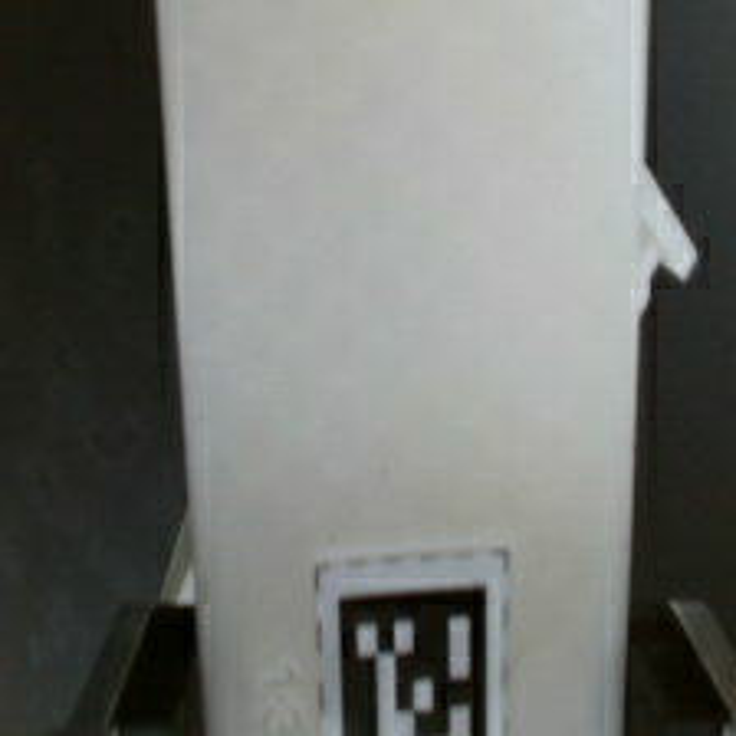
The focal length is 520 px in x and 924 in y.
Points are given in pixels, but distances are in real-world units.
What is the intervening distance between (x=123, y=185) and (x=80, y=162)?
1.7 centimetres

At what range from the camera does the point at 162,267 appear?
229mm

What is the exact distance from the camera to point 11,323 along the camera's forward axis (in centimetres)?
22.9

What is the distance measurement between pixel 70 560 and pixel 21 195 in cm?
10.0

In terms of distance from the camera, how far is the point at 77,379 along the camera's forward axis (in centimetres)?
23.6

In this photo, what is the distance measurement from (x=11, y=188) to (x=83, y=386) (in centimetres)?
5.5

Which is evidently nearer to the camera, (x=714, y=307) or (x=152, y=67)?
(x=152, y=67)

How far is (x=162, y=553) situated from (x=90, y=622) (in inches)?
1.71

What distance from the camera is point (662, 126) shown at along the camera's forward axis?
0.231m

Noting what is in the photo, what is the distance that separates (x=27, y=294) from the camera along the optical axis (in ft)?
0.745

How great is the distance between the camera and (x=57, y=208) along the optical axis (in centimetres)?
22.1

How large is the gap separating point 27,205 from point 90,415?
5.7 centimetres

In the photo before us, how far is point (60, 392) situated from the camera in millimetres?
236

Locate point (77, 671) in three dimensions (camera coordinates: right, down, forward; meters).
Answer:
(-0.151, 0.089, 0.266)

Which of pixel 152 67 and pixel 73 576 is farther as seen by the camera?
pixel 73 576

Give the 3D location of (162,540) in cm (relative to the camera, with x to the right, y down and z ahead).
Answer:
(-10.3, 4.9, 25.4)

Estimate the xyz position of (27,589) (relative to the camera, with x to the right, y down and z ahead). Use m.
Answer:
(-0.169, 0.063, 0.255)

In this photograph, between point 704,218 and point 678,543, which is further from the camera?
point 678,543

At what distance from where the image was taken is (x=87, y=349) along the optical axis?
0.766 feet

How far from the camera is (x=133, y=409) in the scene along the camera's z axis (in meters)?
0.240

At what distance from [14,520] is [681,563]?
1.104 ft
